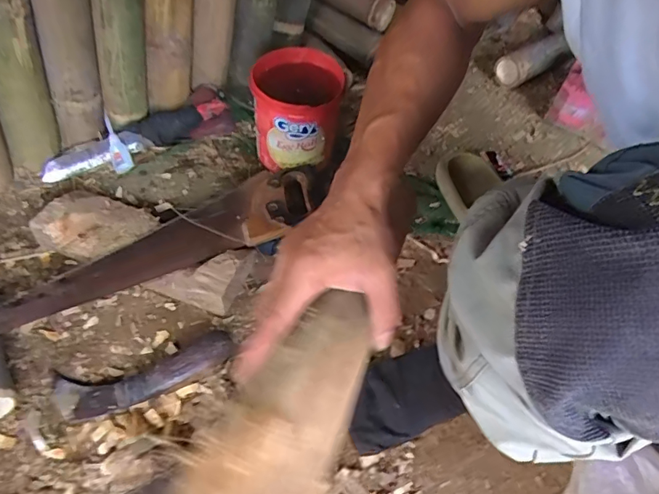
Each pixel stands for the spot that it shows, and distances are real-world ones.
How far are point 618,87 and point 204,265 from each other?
0.49 metres

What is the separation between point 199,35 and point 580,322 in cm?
80.9

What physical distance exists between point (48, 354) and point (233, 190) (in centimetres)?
34.0

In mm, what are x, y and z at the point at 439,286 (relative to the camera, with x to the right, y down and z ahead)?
(162, 59, 709)

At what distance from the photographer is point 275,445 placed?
0.26 m

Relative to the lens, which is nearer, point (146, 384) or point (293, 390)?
point (293, 390)

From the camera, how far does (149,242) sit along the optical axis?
0.66m

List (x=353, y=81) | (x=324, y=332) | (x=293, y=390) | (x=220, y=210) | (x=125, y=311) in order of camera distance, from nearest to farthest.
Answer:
(x=293, y=390), (x=324, y=332), (x=125, y=311), (x=220, y=210), (x=353, y=81)

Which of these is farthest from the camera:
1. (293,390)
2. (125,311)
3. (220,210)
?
(220,210)

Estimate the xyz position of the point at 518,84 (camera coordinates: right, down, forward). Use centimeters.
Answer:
(38.9, -33.4, 99.0)

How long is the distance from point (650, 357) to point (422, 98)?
297mm

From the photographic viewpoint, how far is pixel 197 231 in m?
0.67

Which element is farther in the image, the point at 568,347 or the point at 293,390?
the point at 293,390

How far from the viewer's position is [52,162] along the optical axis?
75.8cm

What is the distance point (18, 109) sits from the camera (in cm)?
67.8

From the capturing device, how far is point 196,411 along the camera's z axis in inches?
22.92

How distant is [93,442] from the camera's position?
55.7 cm

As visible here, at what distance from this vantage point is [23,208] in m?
0.72

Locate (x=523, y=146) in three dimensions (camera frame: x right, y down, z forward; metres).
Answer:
(0.361, -0.188, 0.895)

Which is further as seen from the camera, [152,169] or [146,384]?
[152,169]

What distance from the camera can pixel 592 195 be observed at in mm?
185

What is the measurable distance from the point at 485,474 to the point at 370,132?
1.397 ft

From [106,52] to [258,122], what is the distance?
24.1cm
